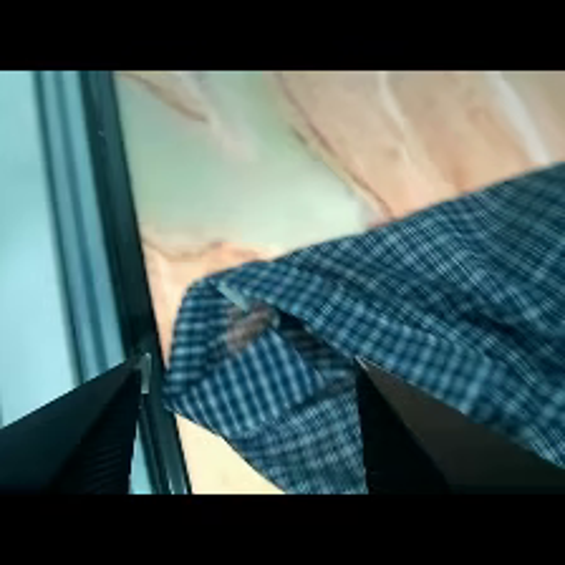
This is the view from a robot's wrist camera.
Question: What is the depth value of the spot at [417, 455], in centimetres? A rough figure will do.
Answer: 11 centimetres.

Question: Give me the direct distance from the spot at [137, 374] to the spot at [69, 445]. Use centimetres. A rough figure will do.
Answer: 4 centimetres.

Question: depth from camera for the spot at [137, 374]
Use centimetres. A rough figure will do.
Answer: 15 centimetres.

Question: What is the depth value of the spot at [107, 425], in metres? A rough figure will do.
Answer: 0.13 metres.

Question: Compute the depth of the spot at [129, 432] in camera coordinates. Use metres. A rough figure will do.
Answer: 0.15 metres.

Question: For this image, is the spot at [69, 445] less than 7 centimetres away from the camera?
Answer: No.

